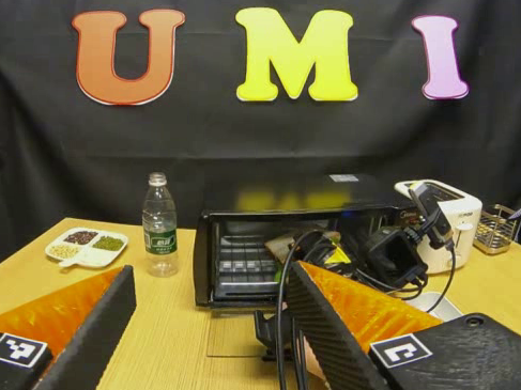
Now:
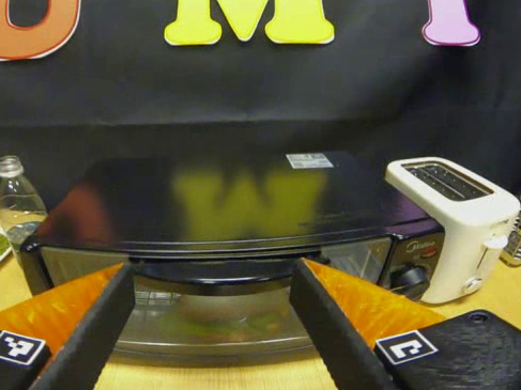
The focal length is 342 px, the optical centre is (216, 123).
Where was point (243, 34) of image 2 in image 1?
[293, 94]
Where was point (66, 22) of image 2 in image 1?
[163, 79]
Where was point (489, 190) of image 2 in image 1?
[462, 197]
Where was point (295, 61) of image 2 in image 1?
[330, 113]
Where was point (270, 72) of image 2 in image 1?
[311, 121]
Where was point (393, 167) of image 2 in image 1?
[398, 186]
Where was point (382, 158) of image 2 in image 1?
[391, 182]
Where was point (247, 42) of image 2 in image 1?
[296, 99]
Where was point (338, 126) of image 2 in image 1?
[360, 160]
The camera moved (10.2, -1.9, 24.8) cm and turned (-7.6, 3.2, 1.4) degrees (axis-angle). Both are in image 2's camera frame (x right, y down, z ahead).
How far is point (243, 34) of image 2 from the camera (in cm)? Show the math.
In image 1: (293, 94)
Lens distortion: too large to triangulate
Estimated depth ≈ 63.1 cm
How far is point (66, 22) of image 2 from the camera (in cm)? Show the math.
In image 1: (163, 79)
Lens distortion: too large to triangulate
Estimated depth ≈ 60.9 cm
